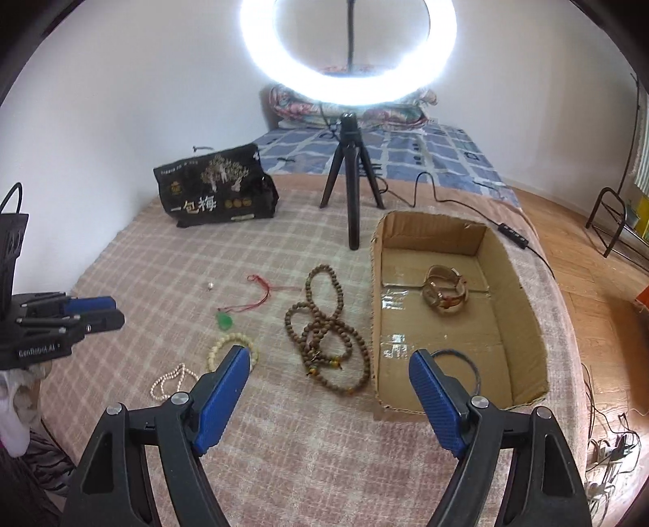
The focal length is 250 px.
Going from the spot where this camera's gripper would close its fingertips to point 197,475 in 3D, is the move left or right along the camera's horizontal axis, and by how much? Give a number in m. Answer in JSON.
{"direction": "left", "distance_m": 0.033}

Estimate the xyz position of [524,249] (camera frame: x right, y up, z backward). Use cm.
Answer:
(36.6, 5.9, -35.2)

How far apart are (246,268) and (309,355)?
172 millimetres

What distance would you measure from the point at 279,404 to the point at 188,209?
0.404m

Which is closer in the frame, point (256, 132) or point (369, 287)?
point (369, 287)

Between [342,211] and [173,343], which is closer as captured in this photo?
[173,343]

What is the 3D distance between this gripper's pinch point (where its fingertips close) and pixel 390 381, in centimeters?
13.0

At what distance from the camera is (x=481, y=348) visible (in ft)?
0.774

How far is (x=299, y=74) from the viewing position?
23.4cm

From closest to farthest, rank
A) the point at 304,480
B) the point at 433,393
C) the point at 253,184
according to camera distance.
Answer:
the point at 433,393, the point at 304,480, the point at 253,184

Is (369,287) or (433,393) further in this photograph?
(369,287)

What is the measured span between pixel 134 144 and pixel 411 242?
72.1 cm

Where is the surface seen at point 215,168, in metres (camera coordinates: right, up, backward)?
(-0.194, 0.198, -0.374)

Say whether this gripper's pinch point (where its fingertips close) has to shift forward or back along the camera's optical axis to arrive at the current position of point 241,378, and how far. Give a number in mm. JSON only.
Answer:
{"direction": "back", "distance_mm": 31}

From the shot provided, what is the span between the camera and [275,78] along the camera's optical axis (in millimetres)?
240

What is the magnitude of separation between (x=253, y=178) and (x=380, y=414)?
15.40 inches

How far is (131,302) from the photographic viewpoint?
0.320m

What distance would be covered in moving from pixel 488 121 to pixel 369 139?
0.981 meters

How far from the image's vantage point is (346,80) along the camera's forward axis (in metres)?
0.237

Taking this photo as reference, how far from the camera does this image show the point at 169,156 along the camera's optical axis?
0.583 m

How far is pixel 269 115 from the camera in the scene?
1024mm

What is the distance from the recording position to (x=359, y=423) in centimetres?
20.5

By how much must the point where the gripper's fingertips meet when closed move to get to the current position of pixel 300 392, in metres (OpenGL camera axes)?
(-0.027, -0.073, -0.101)

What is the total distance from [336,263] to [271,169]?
44.3 centimetres

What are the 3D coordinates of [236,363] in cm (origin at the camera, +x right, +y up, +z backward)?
(-3.8, -3.4, -9.6)

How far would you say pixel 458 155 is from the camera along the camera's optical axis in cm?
75.8

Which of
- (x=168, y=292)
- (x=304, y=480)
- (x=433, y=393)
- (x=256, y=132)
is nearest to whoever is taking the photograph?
(x=433, y=393)
